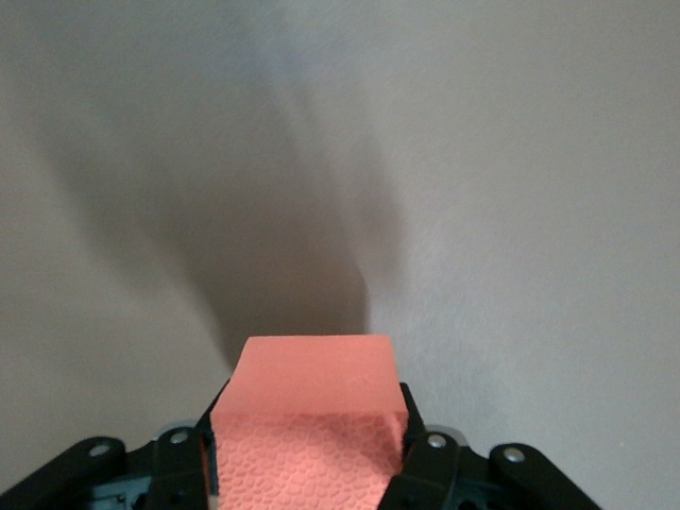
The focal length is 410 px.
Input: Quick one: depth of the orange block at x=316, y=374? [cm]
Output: 14.2 centimetres
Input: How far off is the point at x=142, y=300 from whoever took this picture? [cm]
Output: 19.6 centimetres
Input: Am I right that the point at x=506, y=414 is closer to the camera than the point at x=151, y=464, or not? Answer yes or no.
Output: no
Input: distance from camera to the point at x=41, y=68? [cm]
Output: 16.9 centimetres
